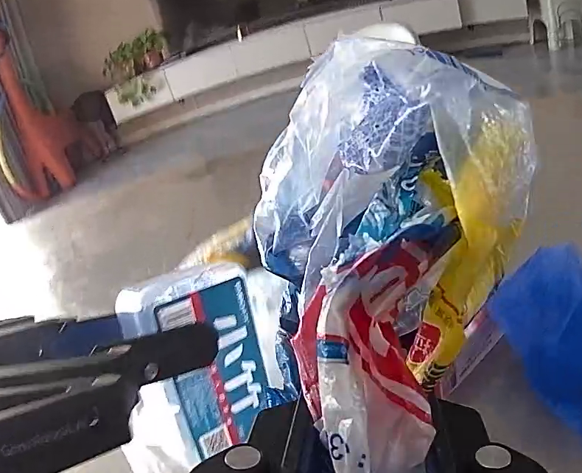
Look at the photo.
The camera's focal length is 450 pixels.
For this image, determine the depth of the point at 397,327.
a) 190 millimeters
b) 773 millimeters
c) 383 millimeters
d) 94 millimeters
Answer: d)
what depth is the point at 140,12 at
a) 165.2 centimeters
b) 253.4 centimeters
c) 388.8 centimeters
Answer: b)
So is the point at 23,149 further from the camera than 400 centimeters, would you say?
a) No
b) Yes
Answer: a)
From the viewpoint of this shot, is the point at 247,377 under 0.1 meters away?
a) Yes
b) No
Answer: b)
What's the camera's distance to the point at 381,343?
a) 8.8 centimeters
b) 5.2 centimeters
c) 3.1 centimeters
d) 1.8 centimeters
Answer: a)
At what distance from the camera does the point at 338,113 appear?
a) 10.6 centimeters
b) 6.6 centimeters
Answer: a)
